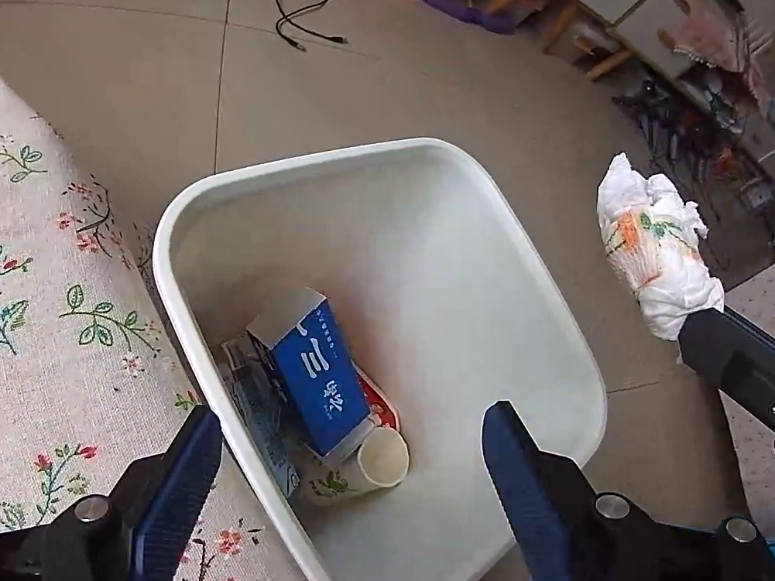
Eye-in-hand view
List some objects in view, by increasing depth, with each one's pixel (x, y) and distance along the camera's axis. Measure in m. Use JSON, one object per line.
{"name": "paper cup", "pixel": [633, 252], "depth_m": 0.121}
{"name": "blue box", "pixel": [297, 336], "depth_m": 0.305}
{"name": "paper cup", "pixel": [381, 462], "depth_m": 0.371}

